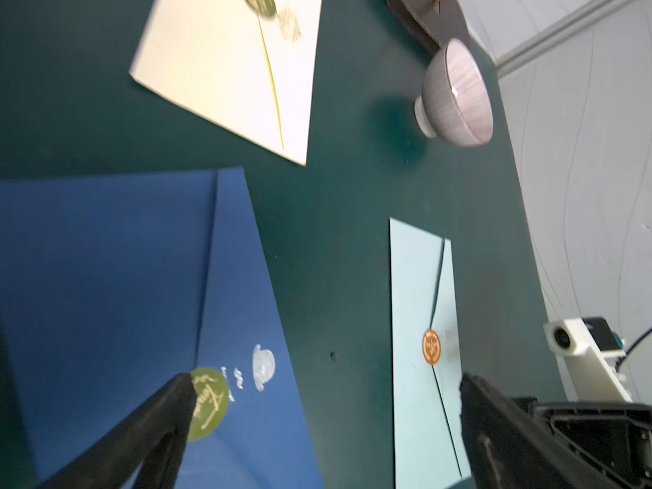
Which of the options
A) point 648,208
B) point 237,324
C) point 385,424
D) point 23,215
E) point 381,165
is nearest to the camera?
point 23,215

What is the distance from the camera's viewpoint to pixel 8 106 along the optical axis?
110 millimetres

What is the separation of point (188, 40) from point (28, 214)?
121 millimetres

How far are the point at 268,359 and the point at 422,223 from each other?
20.9cm

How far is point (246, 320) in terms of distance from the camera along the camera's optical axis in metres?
0.158

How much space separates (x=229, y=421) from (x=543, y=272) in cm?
64.5

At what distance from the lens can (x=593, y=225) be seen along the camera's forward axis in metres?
0.501

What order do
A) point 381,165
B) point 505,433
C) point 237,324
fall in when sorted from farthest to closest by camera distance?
point 381,165, point 237,324, point 505,433

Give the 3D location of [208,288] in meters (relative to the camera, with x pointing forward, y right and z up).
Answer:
(0.148, -0.063, -0.022)

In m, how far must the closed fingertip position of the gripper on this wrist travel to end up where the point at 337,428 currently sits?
0.112

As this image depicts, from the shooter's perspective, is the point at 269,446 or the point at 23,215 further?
the point at 269,446

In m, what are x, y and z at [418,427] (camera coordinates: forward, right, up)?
(0.237, 0.079, -0.146)

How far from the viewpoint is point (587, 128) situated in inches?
20.06

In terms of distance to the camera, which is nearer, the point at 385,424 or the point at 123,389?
the point at 123,389

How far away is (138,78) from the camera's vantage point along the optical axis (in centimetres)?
14.2

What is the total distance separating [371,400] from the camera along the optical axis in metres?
0.208

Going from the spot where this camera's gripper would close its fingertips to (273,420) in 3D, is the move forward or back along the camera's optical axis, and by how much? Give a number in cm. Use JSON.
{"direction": "forward", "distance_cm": 6.2}

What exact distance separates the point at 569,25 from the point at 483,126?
1.434ft

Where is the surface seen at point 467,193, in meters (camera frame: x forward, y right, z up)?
(0.380, 0.199, 0.067)

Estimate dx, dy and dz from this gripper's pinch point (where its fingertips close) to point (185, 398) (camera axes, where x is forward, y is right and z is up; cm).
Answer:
(-0.5, -4.7, 0.0)

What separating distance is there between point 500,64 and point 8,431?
84.9cm

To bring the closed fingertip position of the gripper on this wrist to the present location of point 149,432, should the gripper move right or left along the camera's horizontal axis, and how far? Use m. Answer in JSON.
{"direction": "left", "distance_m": 0.048}

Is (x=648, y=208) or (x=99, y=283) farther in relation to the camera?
(x=648, y=208)

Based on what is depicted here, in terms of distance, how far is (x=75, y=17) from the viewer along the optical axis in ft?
0.422

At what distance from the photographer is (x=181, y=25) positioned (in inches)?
6.34

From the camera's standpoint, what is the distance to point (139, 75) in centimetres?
14.2

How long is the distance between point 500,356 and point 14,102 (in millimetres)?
473
